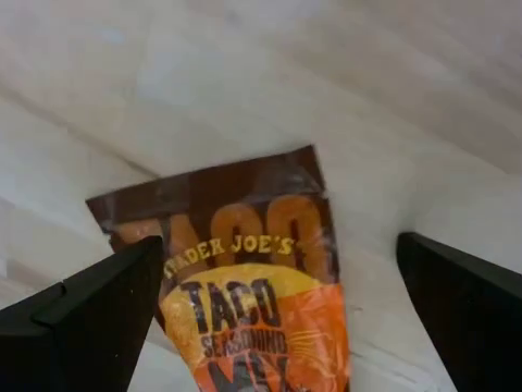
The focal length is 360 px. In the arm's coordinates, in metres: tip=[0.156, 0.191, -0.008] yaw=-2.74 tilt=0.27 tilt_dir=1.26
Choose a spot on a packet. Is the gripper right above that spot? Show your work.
Packet: at (257, 286)
Where the gripper would land: (291, 253)
Offset right in the picture ≈ -0.010 m
Offset up in the picture ≈ -0.008 m
Picture right, in the arm's axes = (cos(yaw), sin(yaw)) = (cos(-2.74), sin(-2.74)) = (-0.920, -0.391)
Picture up, in the arm's axes = (-sin(yaw), cos(yaw)) = (0.391, -0.920)
Move = offset right × picture right + offset up × picture up = -0.010 × (-0.920, -0.391) + (-0.008) × (0.391, -0.920) = (0.006, 0.011) m
Goal = tip + move = (0.156, 0.191) + (0.006, 0.011) = (0.162, 0.202) m
Distance to move = √(0.006² + 0.011²) = 0.013 m
Lined up (within 0.02 m)? 0.013 < 0.02, so yes
